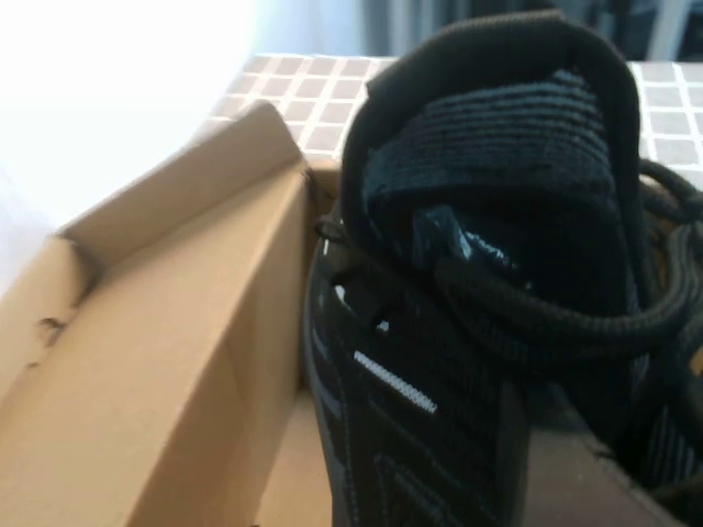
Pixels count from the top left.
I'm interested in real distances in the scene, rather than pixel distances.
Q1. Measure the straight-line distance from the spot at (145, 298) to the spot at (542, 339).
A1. 0.302 m.

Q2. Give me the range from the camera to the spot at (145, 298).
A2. 0.370 m.

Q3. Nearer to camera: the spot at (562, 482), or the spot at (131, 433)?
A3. The spot at (562, 482).

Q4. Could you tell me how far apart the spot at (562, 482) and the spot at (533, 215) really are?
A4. 0.060 m.

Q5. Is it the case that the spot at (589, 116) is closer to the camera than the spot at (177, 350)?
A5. Yes.

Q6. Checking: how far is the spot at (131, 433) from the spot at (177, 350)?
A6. 0.042 m.

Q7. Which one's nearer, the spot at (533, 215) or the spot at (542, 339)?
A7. The spot at (542, 339).

